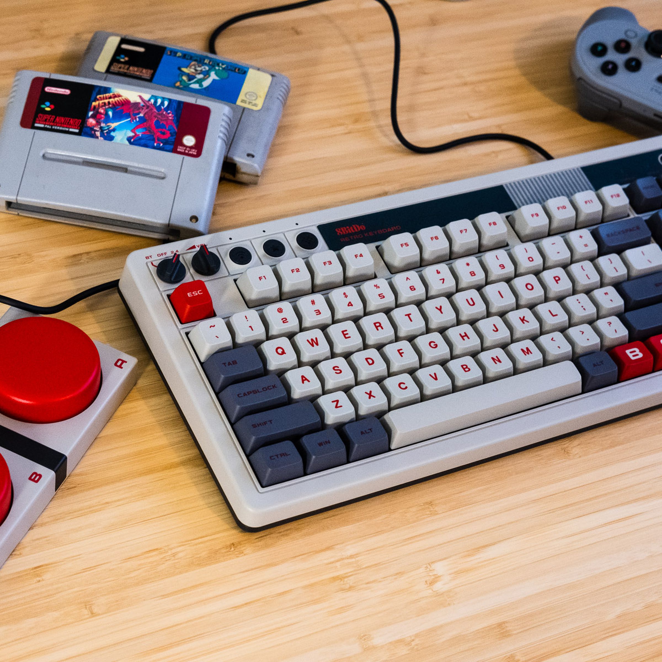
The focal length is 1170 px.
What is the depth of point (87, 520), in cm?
55.6
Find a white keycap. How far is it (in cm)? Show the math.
Pixel: (210, 338)
Edge pixels: (194, 349), (227, 327)
Span in pixels = sqrt((227 - 194)^2 + (349 - 327)^2) = 40 px
True span: about 2.0 cm
Depth = focal length * true span / span in pixels = 1170 * 2.0 / 40 = 58.5 cm
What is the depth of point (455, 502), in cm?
59.1
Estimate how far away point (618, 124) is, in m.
0.76
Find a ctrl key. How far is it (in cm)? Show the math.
Pixel: (277, 463)
Edge pixels: (252, 467), (303, 460)
Span in pixels = sqrt((303 - 252)^2 + (467 - 460)^2) = 51 px
True span: about 2.4 cm
Depth = focal length * true span / span in pixels = 1170 * 2.4 / 51 = 55.1 cm
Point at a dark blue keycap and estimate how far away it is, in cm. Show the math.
Pixel: (277, 425)
Edge pixels: (237, 436), (318, 414)
Span in pixels = sqrt((318 - 237)^2 + (436 - 414)^2) = 84 px
True span: about 4.1 cm
Depth = focal length * true span / span in pixels = 1170 * 4.1 / 84 = 57.1 cm
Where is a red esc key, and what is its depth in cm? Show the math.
Pixel: (192, 302)
Edge pixels: (177, 287), (207, 317)
Span in pixels = sqrt((207 - 177)^2 + (317 - 287)^2) = 42 px
True span: about 2.1 cm
Depth = focal length * true span / span in pixels = 1170 * 2.1 / 42 = 58.5 cm
